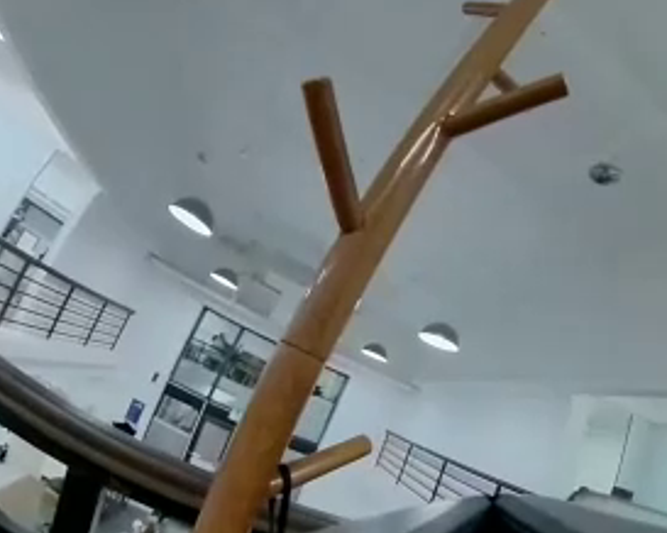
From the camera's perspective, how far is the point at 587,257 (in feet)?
10.151

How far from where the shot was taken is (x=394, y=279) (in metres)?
5.228

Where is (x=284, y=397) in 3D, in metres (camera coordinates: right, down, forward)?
(-0.031, 0.075, 0.219)

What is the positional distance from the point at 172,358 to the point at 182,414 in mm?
939

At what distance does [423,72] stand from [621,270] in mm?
2641

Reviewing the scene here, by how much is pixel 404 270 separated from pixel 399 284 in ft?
1.010

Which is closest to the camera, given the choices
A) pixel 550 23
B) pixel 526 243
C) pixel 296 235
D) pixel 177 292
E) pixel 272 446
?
pixel 272 446

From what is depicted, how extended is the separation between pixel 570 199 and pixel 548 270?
109.2 cm

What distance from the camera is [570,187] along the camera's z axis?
8.572 feet

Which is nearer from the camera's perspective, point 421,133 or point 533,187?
point 421,133

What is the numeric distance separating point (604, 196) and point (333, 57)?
2.491 m

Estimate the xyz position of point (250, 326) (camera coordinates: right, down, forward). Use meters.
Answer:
(-1.520, 1.051, 7.046)

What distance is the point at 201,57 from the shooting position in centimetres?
355.5

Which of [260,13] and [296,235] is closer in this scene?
[260,13]

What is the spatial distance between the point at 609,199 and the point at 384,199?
3.123 metres

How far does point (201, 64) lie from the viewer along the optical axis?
3.635 m

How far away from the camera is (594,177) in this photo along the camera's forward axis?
1.727 m

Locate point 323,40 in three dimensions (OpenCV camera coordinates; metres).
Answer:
(-0.180, -1.758, 2.859)

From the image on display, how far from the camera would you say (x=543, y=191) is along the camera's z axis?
283.4cm

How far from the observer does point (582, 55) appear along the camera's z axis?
5.811 feet

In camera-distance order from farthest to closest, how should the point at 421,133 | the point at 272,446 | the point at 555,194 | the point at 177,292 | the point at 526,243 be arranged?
the point at 177,292 > the point at 526,243 > the point at 555,194 > the point at 421,133 > the point at 272,446

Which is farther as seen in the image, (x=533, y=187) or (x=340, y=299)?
(x=533, y=187)

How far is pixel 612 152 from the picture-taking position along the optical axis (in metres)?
2.128
